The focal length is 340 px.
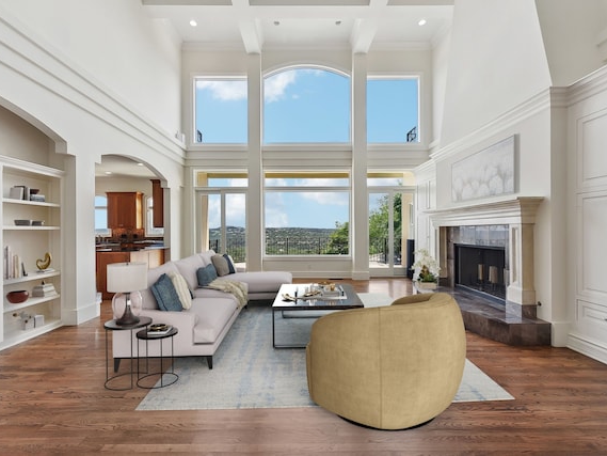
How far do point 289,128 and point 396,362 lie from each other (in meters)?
7.56

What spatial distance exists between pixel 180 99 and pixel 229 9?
286cm

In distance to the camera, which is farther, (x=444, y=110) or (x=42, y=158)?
(x=444, y=110)

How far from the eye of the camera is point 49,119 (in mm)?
3995

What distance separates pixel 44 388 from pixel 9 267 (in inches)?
72.8

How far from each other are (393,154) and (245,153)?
12.0 feet

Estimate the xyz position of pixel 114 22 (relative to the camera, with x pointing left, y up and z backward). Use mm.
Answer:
(2938, 3191, -5407)

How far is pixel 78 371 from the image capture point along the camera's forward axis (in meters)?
3.06

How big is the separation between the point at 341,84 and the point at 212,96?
3.28 meters

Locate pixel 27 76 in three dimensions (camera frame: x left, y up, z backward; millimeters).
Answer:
(2897, 1590, -3658)

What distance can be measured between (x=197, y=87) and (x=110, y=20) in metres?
3.48

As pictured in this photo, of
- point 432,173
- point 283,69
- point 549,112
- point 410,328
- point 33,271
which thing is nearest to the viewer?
point 410,328

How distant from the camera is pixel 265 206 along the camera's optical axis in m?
8.74

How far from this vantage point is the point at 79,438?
208cm

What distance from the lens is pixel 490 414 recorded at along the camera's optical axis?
7.43ft

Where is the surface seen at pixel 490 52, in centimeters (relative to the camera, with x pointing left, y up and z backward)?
(-246, 231, -449)

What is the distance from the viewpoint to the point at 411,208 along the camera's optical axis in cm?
852

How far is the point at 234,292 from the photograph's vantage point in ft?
14.8

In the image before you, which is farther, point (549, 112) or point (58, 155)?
point (58, 155)

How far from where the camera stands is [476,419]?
2217 mm

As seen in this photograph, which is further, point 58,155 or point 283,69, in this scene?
point 283,69

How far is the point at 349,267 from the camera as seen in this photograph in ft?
28.2

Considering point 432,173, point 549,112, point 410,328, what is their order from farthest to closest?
point 432,173, point 549,112, point 410,328
